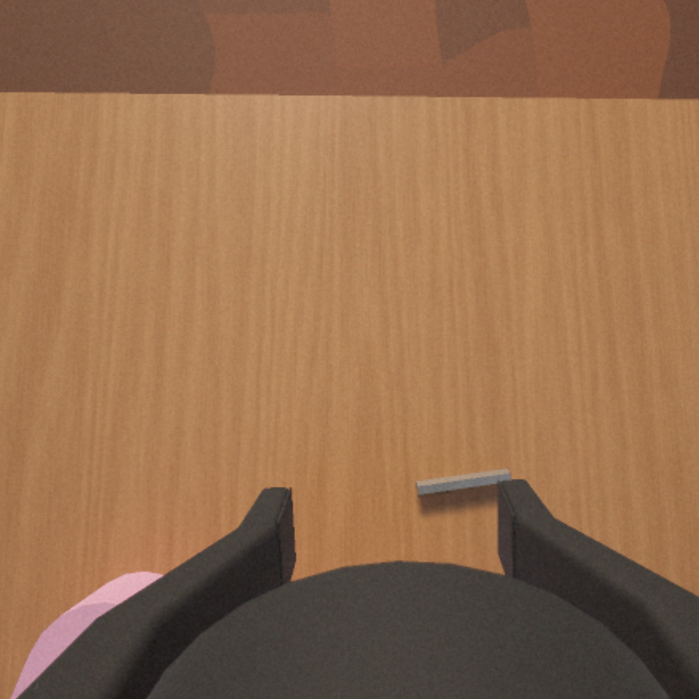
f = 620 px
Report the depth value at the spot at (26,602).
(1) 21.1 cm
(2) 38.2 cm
1
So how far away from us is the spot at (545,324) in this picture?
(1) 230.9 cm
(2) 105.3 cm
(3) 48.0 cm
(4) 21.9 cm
4
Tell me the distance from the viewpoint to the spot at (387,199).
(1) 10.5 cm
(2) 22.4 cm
2
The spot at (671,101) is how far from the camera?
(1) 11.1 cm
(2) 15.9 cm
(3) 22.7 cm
3
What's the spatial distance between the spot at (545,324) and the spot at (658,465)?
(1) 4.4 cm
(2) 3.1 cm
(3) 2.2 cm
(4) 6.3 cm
4
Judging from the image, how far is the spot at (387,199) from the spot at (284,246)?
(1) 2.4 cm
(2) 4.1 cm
2
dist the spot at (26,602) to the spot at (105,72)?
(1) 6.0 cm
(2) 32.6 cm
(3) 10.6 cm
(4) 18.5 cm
4
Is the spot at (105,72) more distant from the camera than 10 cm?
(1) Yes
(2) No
1
